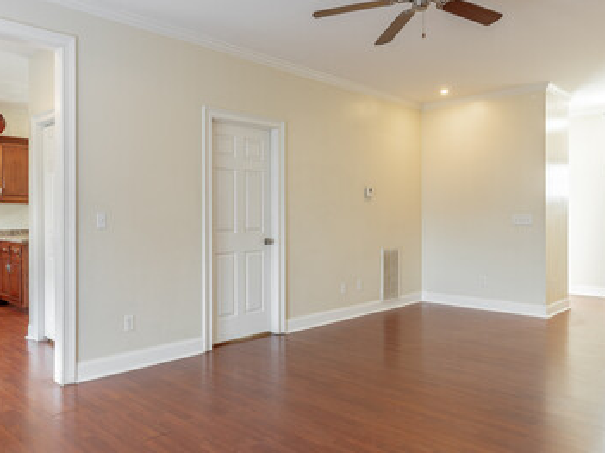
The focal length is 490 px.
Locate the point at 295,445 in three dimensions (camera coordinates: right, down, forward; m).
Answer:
(-0.05, 1.19, 2.71)

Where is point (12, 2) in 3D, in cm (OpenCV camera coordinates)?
(-197, -152, 322)

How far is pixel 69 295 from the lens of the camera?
351cm

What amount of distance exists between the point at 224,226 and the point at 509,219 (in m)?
3.74

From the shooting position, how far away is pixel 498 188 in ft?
21.2

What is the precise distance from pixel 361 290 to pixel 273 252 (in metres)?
1.53

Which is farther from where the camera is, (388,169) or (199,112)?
(388,169)

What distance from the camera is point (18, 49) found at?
4.11 metres

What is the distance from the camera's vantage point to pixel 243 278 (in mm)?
4954

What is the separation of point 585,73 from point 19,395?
20.6ft

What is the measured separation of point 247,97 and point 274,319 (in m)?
2.29

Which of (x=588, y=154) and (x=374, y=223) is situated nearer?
(x=374, y=223)

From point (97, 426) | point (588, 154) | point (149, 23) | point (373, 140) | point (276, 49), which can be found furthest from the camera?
point (588, 154)

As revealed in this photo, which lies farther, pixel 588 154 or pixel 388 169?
pixel 588 154

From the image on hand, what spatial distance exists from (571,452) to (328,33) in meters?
3.47

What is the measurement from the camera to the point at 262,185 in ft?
16.8

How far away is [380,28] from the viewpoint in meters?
4.14

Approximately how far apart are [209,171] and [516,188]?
398 centimetres

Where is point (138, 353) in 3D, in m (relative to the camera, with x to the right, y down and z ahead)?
(-1.33, 1.03, 3.94)

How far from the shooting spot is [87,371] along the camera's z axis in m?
3.61

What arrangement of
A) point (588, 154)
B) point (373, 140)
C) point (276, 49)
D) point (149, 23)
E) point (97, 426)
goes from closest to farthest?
1. point (97, 426)
2. point (149, 23)
3. point (276, 49)
4. point (373, 140)
5. point (588, 154)

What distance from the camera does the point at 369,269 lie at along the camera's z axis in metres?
6.31

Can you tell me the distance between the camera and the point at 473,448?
8.90ft
